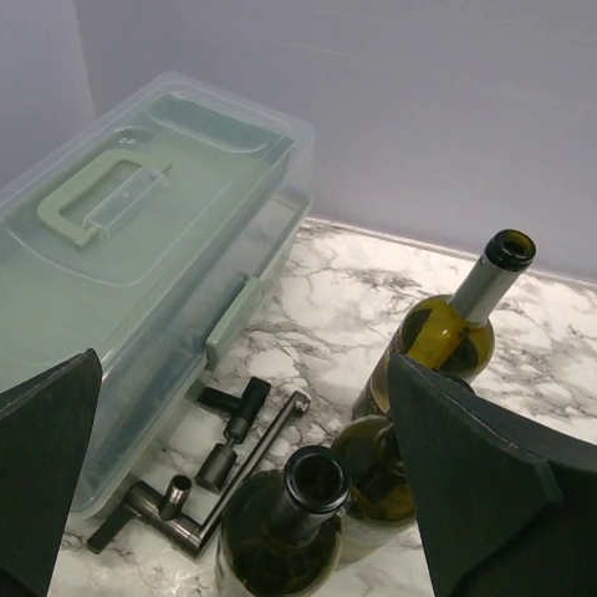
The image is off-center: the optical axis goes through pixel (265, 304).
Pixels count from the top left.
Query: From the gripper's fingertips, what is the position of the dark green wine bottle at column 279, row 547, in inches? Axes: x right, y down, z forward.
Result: (0.6, 4.4, 4.4)
